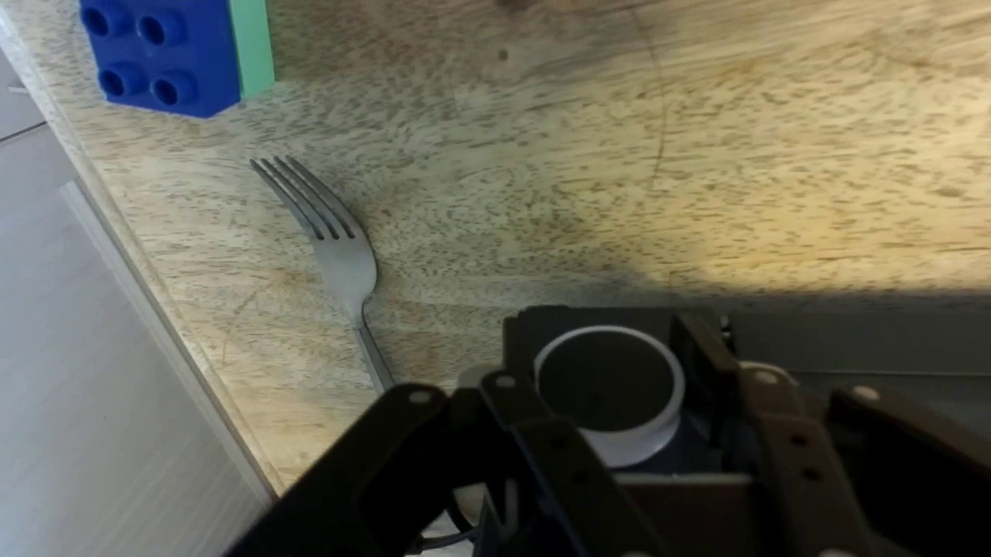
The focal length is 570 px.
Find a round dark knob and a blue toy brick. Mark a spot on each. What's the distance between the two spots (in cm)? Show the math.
Round dark knob: at (604, 380), depth ≈ 15.8 cm
Blue toy brick: at (164, 57), depth ≈ 15.9 cm
Difference in the image plane ≈ 15.3 cm
Depth difference = 15.9 - 15.8 = 0.1 cm
Straight-line distance = sqrt(difference in the image plane^2 + depth difference^2) = sqrt(15.3^2 + 0.1^2) = 15.3 cm
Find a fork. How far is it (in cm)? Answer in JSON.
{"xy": [346, 267], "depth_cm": 24.4}
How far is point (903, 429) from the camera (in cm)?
10.6
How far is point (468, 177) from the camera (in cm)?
21.1
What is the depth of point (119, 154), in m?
0.23
